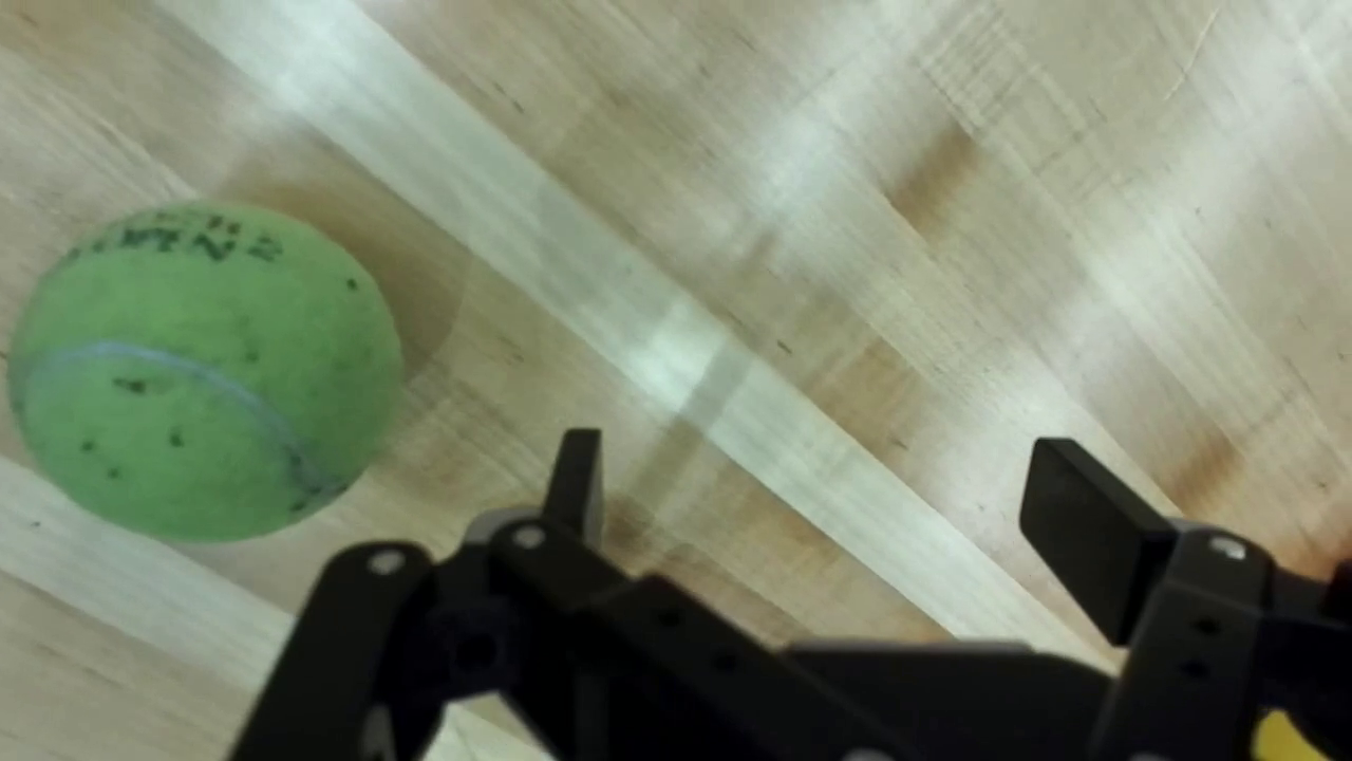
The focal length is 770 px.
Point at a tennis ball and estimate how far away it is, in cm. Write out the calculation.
Location: (208, 366)
Edges: (140, 532), (268, 212)
Apparent size = sqrt((268 - 140)^2 + (532 - 212)^2) = 345 px
Physical size: about 5.9 cm
Depth = focal length * physical size / apparent size = 770 * 5.9 / 345 = 13.2 cm
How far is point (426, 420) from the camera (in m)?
0.202
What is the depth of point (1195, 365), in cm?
24.1
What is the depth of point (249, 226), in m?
0.134
